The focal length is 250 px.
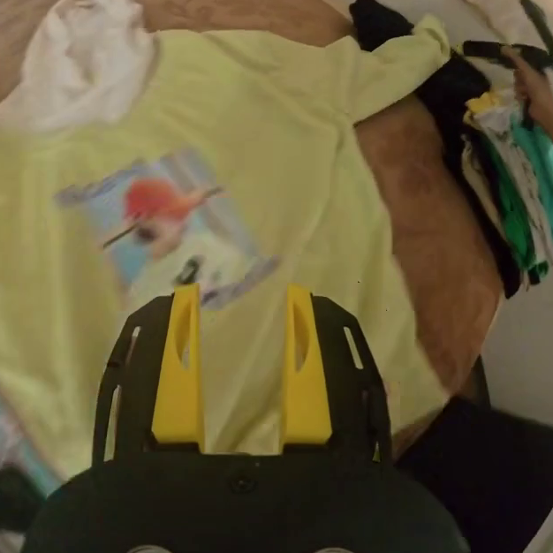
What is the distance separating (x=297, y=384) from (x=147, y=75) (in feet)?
1.254

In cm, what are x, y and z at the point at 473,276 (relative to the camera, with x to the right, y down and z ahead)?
(39.8, -0.6, 41.9)

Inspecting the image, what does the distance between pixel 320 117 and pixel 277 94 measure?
0.063 meters

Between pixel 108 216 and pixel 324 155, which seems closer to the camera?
pixel 108 216

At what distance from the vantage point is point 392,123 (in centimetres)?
39.6

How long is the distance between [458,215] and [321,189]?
34.5cm

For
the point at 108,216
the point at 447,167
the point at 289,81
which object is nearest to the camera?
the point at 108,216

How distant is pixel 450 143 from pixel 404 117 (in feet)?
0.402

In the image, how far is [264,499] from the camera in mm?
40

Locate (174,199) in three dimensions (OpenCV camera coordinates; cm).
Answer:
(-9.8, -7.7, 22.4)

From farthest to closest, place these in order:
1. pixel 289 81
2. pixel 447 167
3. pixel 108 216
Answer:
pixel 447 167
pixel 289 81
pixel 108 216

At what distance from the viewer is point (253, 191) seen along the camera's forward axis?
0.254 m

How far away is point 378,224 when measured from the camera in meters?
0.312

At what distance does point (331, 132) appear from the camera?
29.7 cm

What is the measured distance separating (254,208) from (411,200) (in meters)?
0.284

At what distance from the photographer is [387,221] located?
0.326 m

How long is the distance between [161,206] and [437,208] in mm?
453

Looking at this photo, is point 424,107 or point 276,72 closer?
point 276,72

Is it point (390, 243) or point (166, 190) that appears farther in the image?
point (390, 243)

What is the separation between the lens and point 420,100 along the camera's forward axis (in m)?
0.433

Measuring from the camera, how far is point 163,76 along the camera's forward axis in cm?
24.4

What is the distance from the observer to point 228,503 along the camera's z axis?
1.52 inches

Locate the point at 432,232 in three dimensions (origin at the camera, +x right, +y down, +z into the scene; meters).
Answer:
(0.270, -0.077, 0.384)
